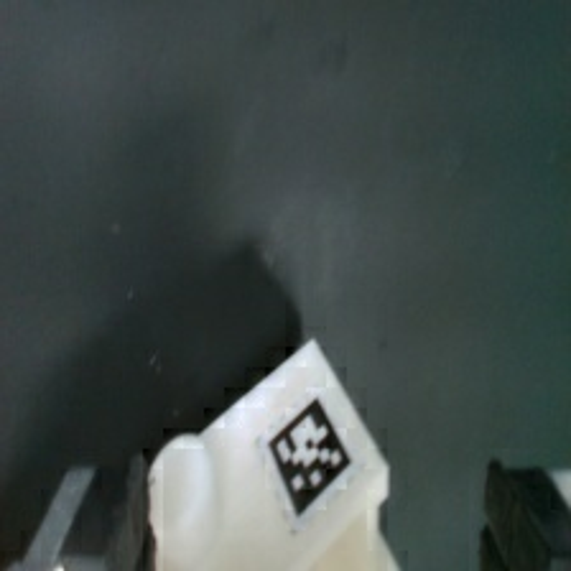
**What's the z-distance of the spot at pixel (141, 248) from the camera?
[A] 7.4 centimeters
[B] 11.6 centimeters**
[B] 11.6 centimeters

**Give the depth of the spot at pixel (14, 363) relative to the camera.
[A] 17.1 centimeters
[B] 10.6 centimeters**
[B] 10.6 centimeters

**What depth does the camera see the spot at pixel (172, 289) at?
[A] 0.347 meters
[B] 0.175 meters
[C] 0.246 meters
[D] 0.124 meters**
[D] 0.124 meters

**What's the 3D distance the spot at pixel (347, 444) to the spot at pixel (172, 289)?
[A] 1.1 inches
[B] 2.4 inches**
[B] 2.4 inches

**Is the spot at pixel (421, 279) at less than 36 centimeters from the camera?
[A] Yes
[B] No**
[A] Yes

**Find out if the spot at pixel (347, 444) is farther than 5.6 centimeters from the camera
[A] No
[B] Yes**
[B] Yes

